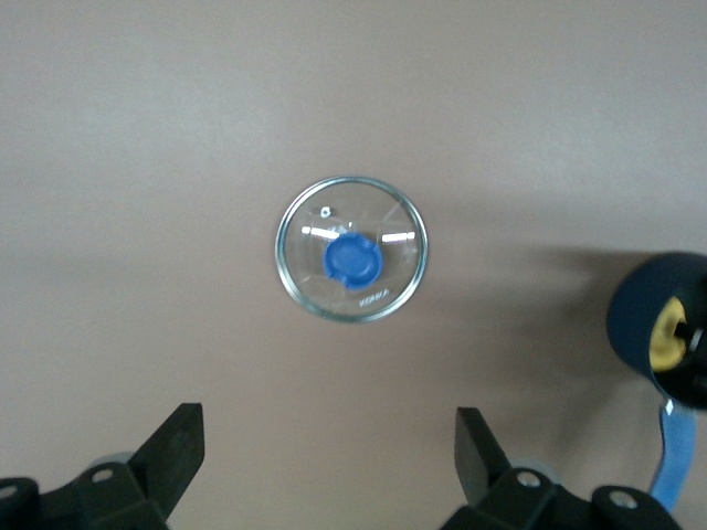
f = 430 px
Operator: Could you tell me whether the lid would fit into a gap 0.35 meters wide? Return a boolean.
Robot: True
